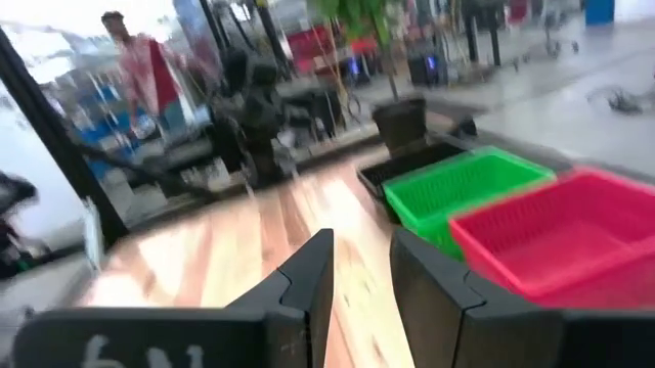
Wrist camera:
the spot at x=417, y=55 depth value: 498.5 cm.
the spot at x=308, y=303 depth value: 6.1 cm.
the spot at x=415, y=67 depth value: 509.7 cm.
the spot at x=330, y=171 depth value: 73.4 cm.
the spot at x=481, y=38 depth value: 491.6 cm.
